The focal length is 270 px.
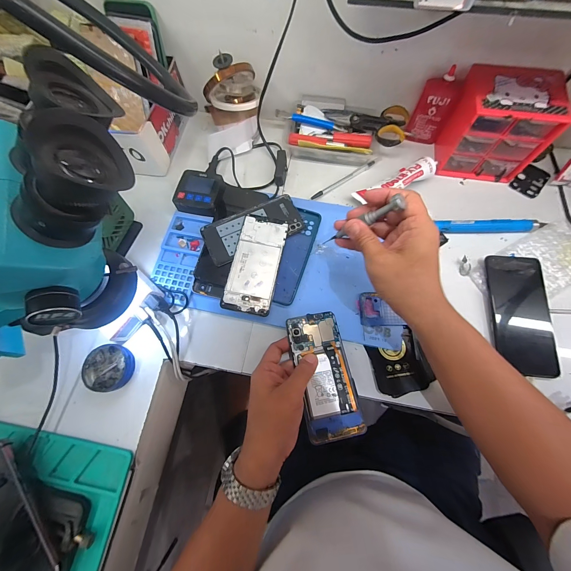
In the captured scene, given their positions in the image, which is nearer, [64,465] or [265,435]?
[265,435]

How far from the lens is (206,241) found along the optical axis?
422 millimetres

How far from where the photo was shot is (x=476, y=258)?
16.49 inches

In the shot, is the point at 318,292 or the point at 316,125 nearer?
the point at 318,292

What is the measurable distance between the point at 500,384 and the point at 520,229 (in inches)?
11.52

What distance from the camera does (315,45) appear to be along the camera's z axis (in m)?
0.42

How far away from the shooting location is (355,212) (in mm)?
318

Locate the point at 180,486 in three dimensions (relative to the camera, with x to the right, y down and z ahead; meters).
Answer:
(-0.396, 0.756, 1.024)

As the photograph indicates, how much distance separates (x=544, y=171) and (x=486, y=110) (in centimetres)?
21.9

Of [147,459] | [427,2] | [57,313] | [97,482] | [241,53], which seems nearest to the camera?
[57,313]

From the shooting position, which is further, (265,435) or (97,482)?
(97,482)

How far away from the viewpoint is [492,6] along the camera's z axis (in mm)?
257

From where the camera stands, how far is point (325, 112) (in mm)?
496

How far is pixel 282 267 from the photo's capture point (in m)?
0.42

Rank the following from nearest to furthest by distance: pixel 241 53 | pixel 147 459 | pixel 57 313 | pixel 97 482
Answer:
pixel 57 313, pixel 97 482, pixel 147 459, pixel 241 53

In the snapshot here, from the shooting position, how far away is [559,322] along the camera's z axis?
1.248 feet

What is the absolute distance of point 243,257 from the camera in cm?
41.0

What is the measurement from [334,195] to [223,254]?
0.22 metres

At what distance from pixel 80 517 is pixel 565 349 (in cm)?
65.7

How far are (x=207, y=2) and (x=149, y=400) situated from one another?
0.59m

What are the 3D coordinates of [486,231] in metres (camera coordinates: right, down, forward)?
(0.321, -0.087, 0.435)

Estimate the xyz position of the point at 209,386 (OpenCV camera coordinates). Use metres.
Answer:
(-0.321, 0.426, 1.145)

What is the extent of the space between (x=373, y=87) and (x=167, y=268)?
0.45 m
